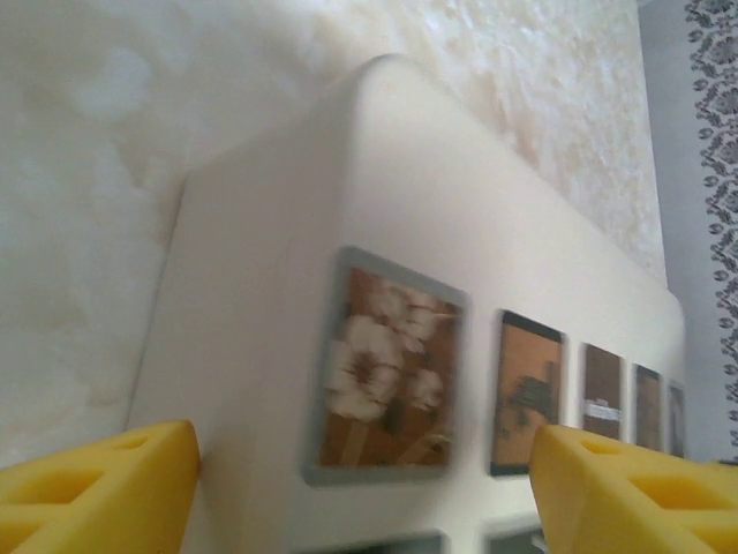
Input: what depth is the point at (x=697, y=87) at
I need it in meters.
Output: 0.561 meters
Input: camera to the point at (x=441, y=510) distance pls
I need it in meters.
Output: 0.091 meters
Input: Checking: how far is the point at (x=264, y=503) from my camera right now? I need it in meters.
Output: 0.075 meters
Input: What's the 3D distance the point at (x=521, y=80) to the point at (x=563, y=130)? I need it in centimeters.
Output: 7.0 centimeters
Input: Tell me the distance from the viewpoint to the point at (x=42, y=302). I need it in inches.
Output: 4.6 inches
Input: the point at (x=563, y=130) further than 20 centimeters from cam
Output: yes
